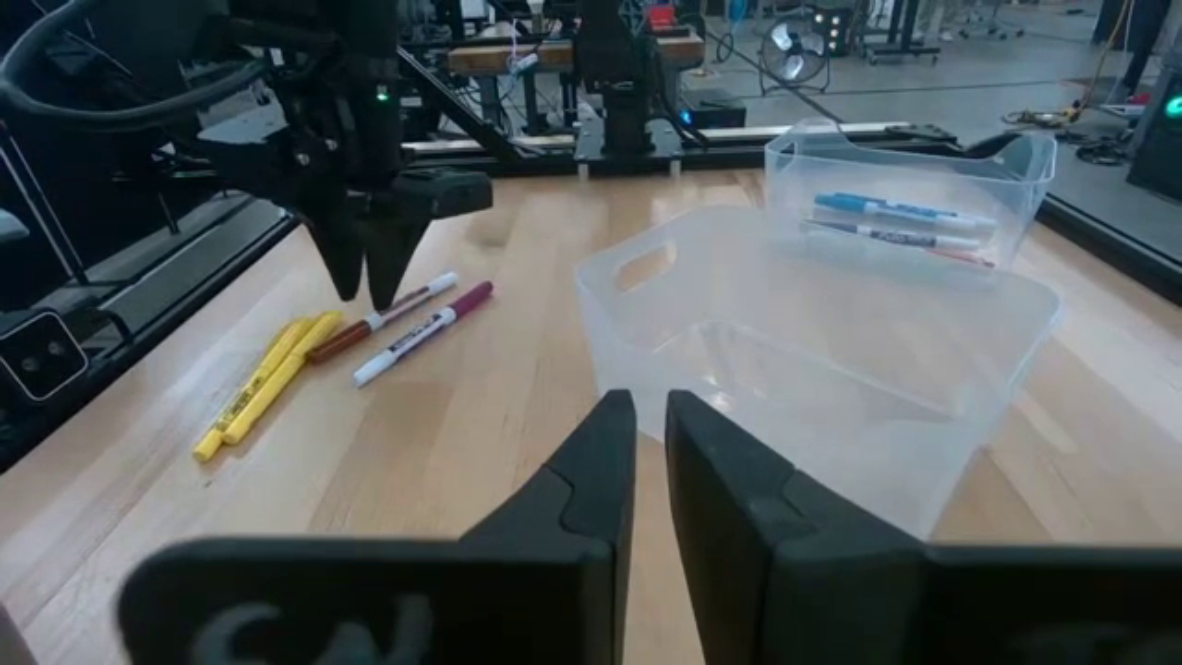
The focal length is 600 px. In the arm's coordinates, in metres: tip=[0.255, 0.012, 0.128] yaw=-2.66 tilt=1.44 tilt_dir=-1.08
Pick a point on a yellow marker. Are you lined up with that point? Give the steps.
Yellow marker: pixel (285, 372)
Where the gripper would land if lowered vertically: below the image
Gap right in the image ≈ -0.211 m
Gap up in the image ≈ 0.230 m
Image right, in the arm's axes = (cos(yaw), sin(yaw)) = (cos(-2.66), sin(-2.66)) = (-0.886, -0.463)
Image up, in the arm's axes = (-sin(yaw), cos(yaw)) = (0.463, -0.886)
Move = gap right × image right + gap up × image up = -0.211 × (-0.886, -0.463) + 0.230 × (0.463, -0.886) = (0.293, -0.106) m
New position = tip + move = (0.255, 0.012) + (0.293, -0.106) = (0.548, -0.094) m
Distance to move = √(0.293² + (-0.106)²) = 0.312 m
Lined up (within 0.02 m)? 0.312 ≥ 0.02, so no
